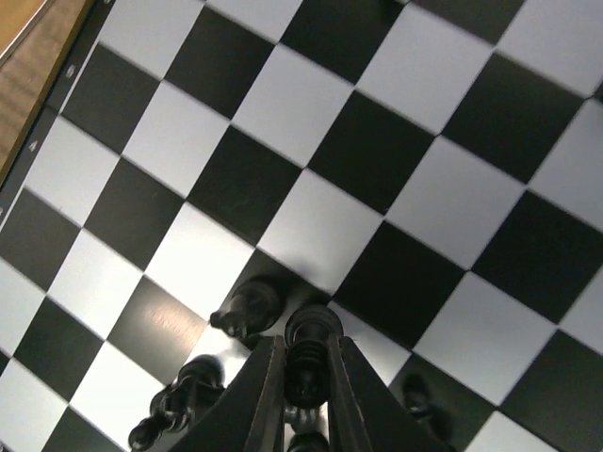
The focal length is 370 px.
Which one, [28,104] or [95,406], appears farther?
[28,104]

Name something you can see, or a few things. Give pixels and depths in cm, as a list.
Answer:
- board (415, 188): 12.0 cm

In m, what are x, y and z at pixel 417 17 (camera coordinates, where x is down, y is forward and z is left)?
(-0.068, 0.118, -0.038)

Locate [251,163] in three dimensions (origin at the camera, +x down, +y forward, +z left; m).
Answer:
(-0.022, 0.129, 0.017)

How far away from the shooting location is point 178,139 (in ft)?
0.440

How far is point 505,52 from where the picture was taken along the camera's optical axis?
0.114 m

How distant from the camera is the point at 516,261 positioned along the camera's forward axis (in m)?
0.115

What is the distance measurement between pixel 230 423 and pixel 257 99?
0.104 m

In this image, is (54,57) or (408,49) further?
(54,57)

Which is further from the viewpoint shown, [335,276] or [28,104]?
[28,104]

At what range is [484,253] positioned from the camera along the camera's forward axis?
116 millimetres

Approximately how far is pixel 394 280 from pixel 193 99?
95mm

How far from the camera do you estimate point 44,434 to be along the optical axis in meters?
0.147

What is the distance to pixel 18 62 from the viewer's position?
164 millimetres

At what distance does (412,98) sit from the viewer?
0.391 ft

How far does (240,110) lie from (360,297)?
0.077 m

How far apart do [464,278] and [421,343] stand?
0.026 meters

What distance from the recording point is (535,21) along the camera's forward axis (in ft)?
0.368
